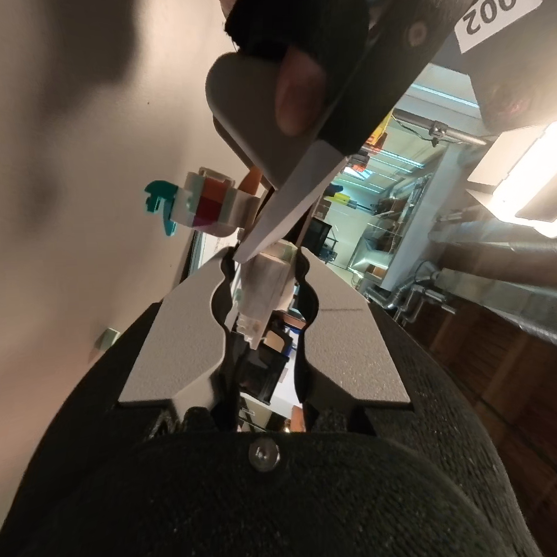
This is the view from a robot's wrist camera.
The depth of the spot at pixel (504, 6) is 11 centimeters.
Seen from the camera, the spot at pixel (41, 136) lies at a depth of 9 centimeters.
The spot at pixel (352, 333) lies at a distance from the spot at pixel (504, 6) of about 15 centimeters.
